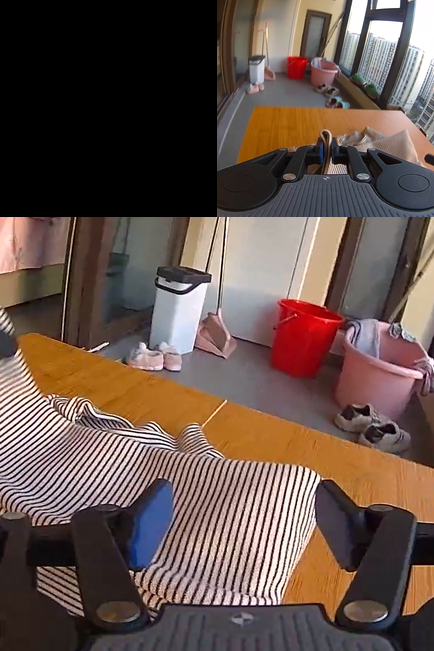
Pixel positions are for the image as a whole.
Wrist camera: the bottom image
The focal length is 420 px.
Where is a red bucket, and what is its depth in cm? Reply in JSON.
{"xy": [305, 335], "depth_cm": 196.4}
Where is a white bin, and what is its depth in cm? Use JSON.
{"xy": [178, 312], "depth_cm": 180.6}
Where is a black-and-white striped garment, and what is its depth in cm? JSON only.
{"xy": [24, 458], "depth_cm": 23.0}
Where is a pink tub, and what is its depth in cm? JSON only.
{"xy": [383, 373], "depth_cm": 165.4}
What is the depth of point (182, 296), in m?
1.776
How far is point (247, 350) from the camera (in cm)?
221.2
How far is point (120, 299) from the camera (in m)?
2.098
